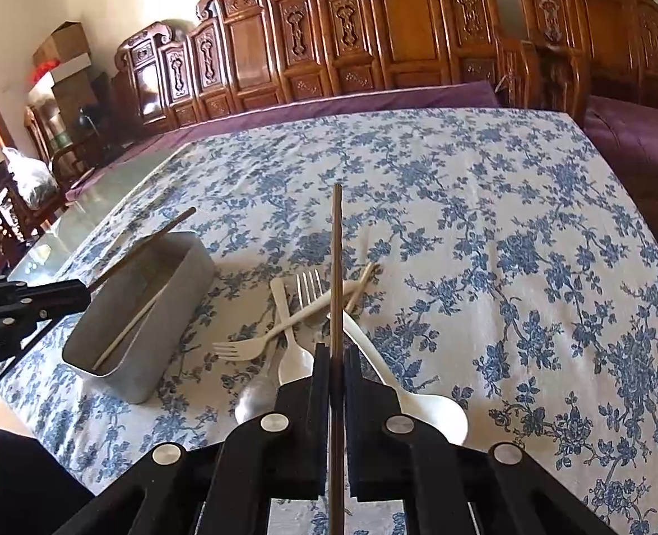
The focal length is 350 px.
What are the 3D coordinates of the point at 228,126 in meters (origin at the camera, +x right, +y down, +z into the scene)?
(-0.425, -0.597, 1.337)

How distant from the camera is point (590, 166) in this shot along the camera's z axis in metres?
0.407

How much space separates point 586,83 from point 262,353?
85.0cm

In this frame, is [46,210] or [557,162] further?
[46,210]

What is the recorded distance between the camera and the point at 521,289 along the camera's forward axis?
0.291 m

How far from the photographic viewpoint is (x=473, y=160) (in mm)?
477

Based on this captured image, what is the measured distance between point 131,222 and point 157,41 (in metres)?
1.491

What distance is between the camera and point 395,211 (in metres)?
0.421

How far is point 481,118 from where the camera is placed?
592 mm

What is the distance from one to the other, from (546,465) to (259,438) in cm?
21.8

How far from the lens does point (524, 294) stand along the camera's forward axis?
0.286 metres

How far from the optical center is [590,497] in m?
0.144

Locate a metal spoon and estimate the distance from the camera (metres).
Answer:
(254, 400), 0.266 metres

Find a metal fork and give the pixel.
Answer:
(309, 285)

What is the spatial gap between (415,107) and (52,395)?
1151 millimetres

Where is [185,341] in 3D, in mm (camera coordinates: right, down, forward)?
(-155, 79, 345)

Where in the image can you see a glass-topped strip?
(114, 195)

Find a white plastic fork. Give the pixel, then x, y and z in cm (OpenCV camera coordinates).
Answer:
(248, 344), at (-7.6, 7.2, 31.6)

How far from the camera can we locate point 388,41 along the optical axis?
1.123m

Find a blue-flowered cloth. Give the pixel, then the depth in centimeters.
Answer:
(506,240), 34.1 centimeters

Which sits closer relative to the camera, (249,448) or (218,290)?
(249,448)

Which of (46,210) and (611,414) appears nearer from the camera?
(611,414)
